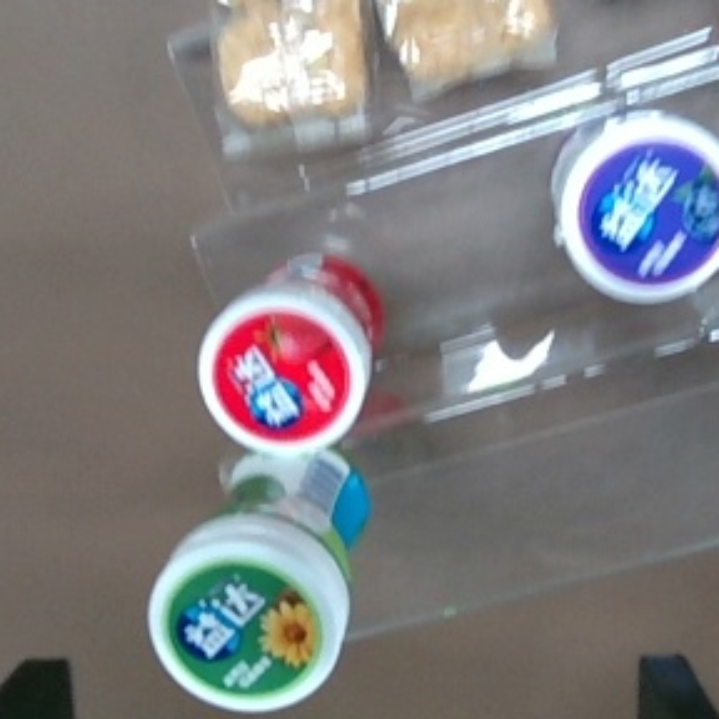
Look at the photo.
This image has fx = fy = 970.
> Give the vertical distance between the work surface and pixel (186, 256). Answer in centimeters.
Around 0.0 cm
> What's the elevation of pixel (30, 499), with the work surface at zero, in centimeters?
Around 0.0 cm
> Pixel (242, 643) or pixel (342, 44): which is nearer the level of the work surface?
Pixel (342, 44)
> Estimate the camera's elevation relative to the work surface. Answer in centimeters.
Around 46.3 cm
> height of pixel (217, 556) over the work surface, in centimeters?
Around 22.9 cm
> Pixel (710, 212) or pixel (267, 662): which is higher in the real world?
Pixel (267, 662)
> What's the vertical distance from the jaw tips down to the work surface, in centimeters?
Around 32.9 cm
